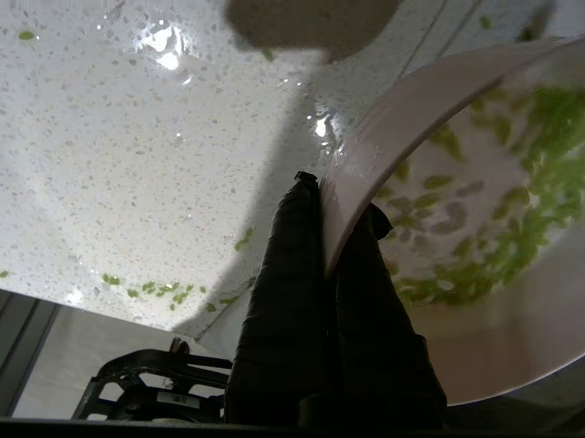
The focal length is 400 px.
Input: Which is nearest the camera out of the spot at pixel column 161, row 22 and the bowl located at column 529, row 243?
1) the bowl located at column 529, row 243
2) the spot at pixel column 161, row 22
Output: 1
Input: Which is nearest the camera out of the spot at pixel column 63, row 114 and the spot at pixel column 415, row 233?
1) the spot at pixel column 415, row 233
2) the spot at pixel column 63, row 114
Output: 1
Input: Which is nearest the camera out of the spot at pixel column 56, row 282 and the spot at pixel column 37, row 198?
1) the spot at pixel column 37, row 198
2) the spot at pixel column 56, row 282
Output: 1
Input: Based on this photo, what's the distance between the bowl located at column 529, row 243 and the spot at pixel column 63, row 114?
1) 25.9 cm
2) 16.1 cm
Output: 1
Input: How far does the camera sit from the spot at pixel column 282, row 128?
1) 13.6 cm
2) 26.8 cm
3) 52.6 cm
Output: 2
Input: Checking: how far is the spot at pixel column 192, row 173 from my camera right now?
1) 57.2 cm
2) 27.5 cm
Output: 2
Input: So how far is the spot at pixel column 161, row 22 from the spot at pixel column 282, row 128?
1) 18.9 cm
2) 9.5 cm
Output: 2
